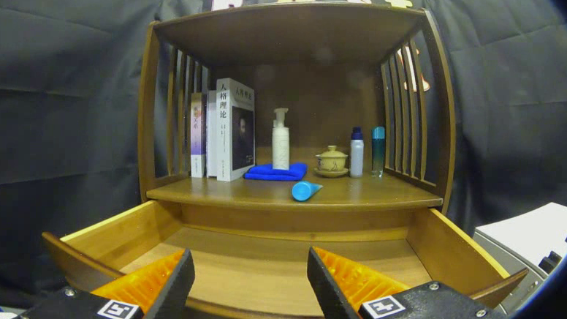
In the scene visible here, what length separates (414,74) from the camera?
1.413 ft

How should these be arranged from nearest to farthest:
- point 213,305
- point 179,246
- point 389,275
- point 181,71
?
point 213,305, point 389,275, point 179,246, point 181,71

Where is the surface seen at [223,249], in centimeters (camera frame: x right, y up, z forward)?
(-10.3, -18.9, 39.7)

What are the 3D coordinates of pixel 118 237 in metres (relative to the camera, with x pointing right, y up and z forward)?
(-0.243, -0.141, 0.281)

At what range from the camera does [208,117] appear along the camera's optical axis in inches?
21.81

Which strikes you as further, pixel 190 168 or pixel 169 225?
pixel 190 168

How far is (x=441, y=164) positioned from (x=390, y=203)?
0.391ft

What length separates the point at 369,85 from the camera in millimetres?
668

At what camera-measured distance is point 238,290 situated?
0.905ft

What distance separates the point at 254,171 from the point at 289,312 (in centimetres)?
38.8

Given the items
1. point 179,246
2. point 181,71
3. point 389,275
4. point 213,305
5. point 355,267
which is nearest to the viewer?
point 355,267

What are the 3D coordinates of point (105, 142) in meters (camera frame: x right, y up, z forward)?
(-0.729, 0.077, 0.790)

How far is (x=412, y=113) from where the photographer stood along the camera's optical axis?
1.549 ft

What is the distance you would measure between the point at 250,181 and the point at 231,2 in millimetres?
1329

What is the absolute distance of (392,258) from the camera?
0.35 meters

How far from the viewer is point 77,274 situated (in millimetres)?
159

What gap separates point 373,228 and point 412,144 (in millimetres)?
226

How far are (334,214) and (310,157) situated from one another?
0.955ft

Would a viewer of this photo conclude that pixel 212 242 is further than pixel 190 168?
No

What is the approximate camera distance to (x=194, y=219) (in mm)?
478

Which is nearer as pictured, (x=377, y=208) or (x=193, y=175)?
(x=377, y=208)

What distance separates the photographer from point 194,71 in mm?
574

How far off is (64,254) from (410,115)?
0.66m
